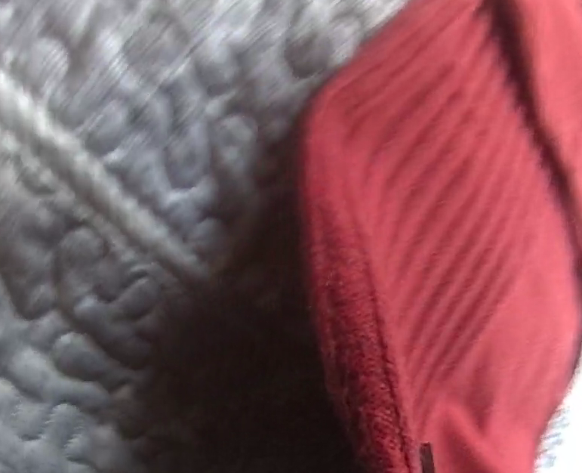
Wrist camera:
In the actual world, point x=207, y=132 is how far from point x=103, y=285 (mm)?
~63 millimetres.
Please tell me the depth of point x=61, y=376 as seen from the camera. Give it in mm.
~151 millimetres.
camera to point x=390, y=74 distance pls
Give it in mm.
~195 millimetres.
